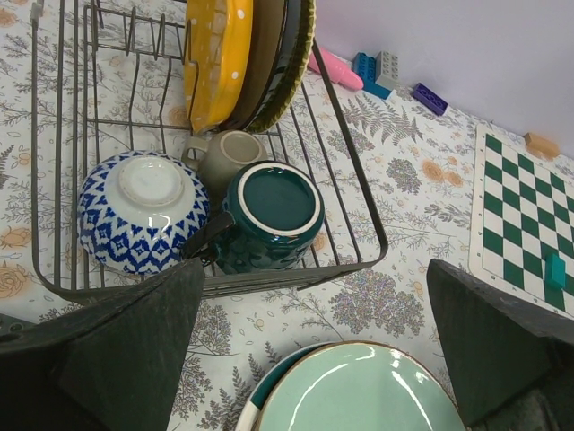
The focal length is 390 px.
Operator: Depth-wise, which is further back, pixel (x=333, y=380) or pixel (x=566, y=151)?
Robot: pixel (x=566, y=151)
Operator: Q: distance between pixel (x=161, y=119) and pixel (x=566, y=151), in centimeters? Leave out the unit.
Robot: 76.7
Operator: how far away is pixel (x=525, y=173) from the camera in this shot
Give it in centimeters. Leave out the unit.
Robot: 65.4
Operator: In this image, is pixel (x=144, y=70) over 32 cm away from the camera? Write 1 for yes and 0 for no.
Robot: 1
Operator: camera to pixel (x=291, y=148) longer than camera to pixel (x=228, y=20)? Write 1 for yes and 0 for no.
Robot: 1
